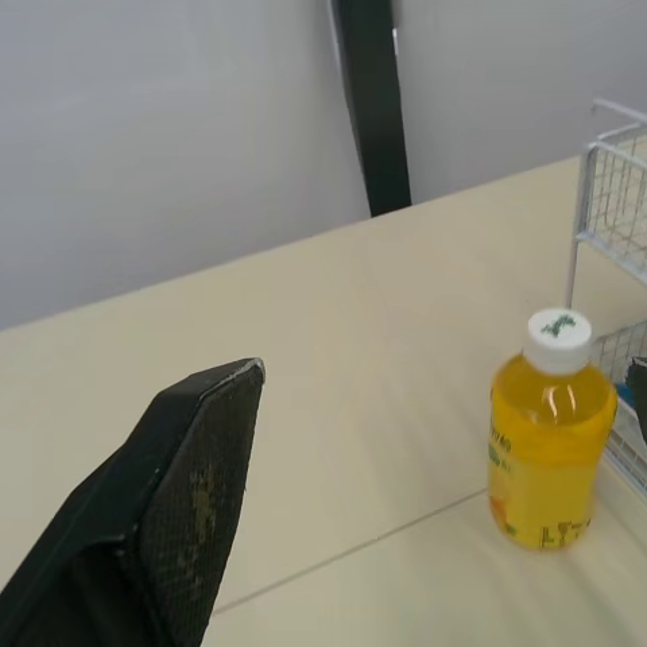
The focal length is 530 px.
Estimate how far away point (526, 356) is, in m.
0.245
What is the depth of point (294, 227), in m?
0.777
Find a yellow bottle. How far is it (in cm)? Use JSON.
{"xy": [553, 401], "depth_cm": 24.6}
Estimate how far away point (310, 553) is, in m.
0.333
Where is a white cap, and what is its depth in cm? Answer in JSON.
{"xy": [556, 349], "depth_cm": 23.2}
